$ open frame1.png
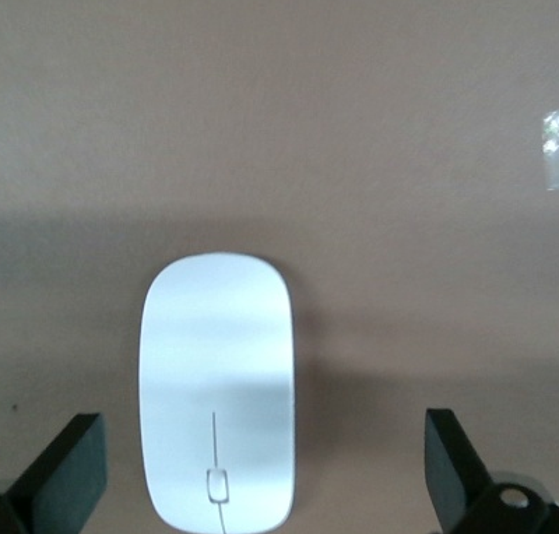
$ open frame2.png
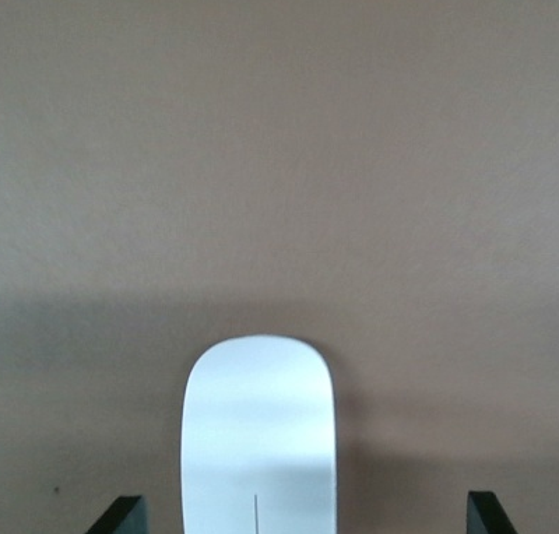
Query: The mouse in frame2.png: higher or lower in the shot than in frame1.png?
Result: lower
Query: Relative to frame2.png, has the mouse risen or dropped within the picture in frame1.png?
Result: risen
